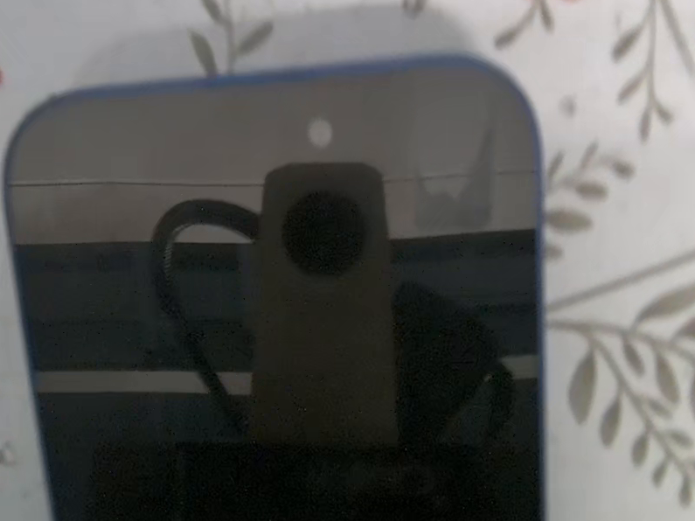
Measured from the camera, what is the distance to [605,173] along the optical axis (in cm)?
9.1

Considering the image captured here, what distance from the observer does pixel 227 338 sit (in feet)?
0.268

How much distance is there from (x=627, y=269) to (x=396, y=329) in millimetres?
37

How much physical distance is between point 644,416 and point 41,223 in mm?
94

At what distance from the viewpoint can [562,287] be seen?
0.091 metres

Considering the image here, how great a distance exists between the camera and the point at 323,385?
0.083 meters

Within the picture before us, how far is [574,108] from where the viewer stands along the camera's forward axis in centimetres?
9.0

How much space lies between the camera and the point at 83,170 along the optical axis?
0.264 ft

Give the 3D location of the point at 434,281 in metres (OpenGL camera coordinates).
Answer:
(0.011, -0.003, -0.082)

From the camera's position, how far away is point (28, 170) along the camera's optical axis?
0.264 ft

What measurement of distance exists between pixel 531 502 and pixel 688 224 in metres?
0.045

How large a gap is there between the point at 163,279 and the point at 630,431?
0.074m

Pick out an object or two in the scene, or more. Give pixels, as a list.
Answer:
- phone (286,356)

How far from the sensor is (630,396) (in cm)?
9.2

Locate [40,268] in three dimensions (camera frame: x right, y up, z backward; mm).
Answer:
(-44, -1, -81)
